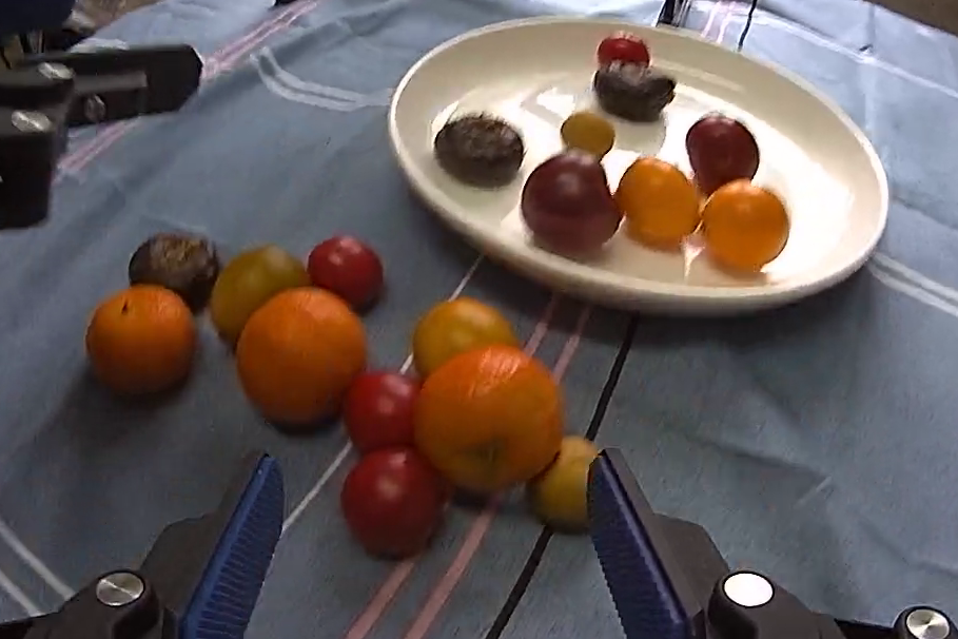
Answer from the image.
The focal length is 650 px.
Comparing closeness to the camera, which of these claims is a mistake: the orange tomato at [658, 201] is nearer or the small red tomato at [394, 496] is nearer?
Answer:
the orange tomato is nearer
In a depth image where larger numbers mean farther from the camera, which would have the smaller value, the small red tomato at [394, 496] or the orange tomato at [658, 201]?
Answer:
the small red tomato
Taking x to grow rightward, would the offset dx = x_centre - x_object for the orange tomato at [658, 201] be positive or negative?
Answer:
negative
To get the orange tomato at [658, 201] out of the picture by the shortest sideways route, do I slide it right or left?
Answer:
right
